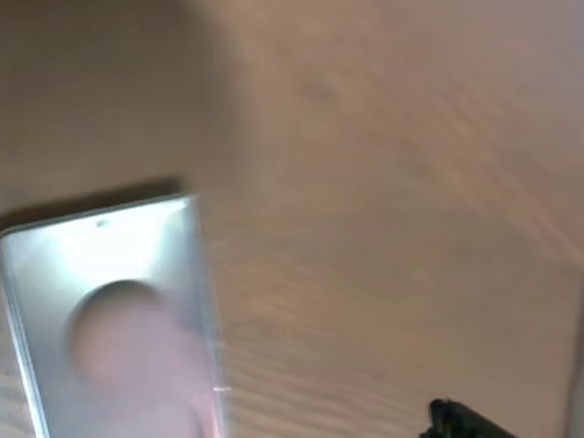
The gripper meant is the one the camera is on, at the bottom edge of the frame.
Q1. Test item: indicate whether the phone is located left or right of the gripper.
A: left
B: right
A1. A

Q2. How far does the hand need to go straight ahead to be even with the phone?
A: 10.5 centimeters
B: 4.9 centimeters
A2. A

